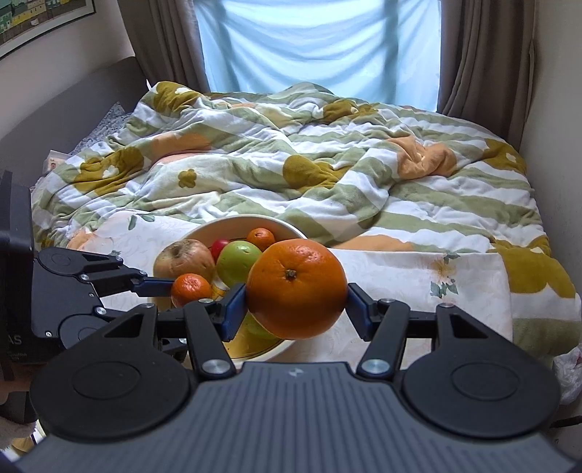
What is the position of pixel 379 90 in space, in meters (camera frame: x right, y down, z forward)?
(0.431, -0.678, 1.216)

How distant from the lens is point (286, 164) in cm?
70.3

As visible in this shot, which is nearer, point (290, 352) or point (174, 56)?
point (290, 352)

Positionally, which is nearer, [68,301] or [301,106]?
[68,301]

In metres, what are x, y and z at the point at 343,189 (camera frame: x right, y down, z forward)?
(0.107, -0.076, 0.582)

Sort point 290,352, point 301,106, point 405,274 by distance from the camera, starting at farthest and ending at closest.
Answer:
point 301,106 → point 405,274 → point 290,352

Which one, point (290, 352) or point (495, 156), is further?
point (495, 156)

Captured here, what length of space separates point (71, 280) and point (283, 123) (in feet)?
2.96

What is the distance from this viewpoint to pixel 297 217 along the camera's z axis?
539mm

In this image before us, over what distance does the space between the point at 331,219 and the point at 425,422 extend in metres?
0.51

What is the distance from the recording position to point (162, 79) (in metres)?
1.30

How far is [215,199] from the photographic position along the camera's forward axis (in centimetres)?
71.2

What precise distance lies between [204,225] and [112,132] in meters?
1.11

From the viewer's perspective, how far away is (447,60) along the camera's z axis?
0.89 meters

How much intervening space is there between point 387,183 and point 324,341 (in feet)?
1.68

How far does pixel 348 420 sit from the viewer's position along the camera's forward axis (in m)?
0.04

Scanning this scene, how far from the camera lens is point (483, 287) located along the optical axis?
0.830 feet

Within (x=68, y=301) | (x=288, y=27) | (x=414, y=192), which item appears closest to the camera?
(x=68, y=301)

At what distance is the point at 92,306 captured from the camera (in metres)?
0.13

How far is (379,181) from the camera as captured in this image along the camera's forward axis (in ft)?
2.12

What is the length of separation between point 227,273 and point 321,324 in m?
0.17

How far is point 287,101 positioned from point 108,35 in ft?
3.99

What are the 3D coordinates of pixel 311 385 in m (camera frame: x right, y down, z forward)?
(0.003, 0.033, 0.049)
